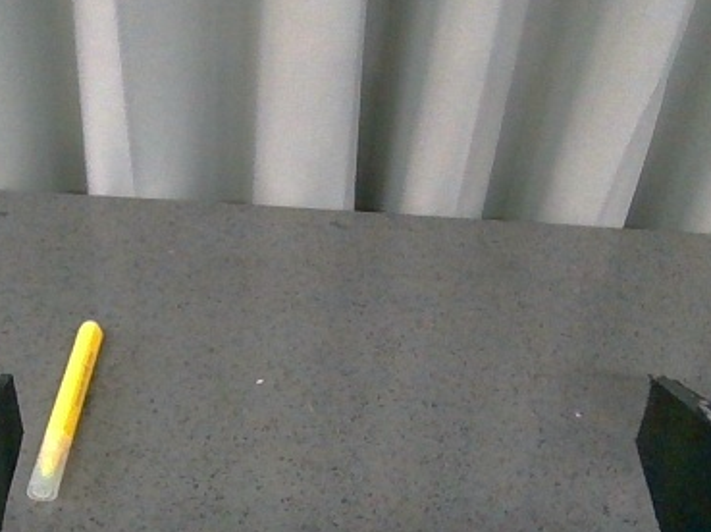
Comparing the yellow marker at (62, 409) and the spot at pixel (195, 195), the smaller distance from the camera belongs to the yellow marker at (62, 409).
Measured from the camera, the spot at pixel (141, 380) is 18.1 inches away.
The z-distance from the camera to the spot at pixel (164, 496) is 15.4 inches.
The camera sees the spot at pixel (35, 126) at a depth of 24.9 inches.
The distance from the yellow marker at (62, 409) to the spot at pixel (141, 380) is 2.3 inches.
